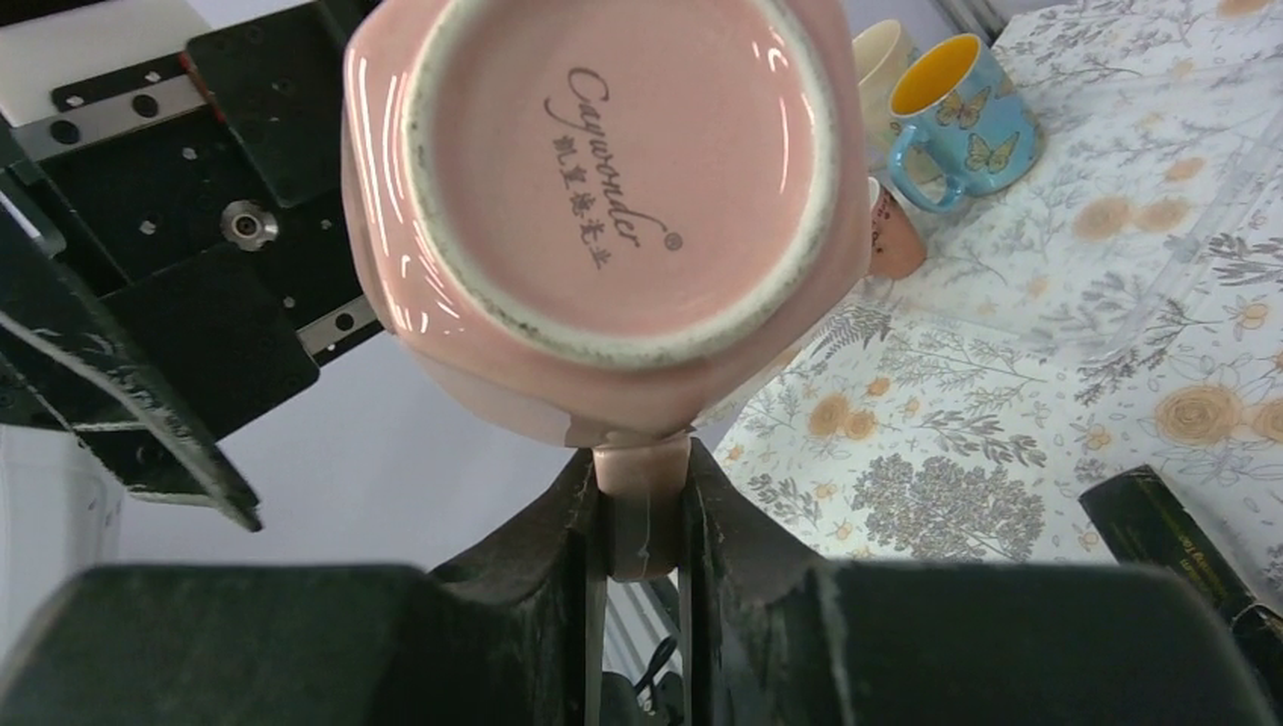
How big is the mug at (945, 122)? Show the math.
Real size ~ 13.4 cm
Edges: (910, 68), (993, 193)
Size in pixels = sqrt((993 - 910)**2 + (193 - 68)**2) = 150 px
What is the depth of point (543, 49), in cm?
7.8
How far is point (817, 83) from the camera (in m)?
0.086
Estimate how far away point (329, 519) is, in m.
0.680
